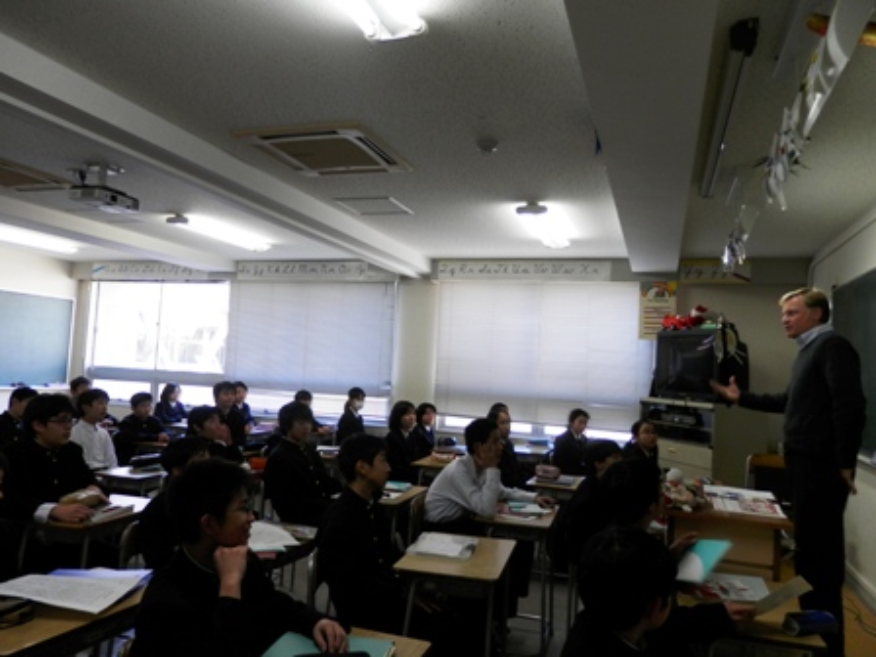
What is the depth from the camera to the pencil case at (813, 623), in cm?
204.8
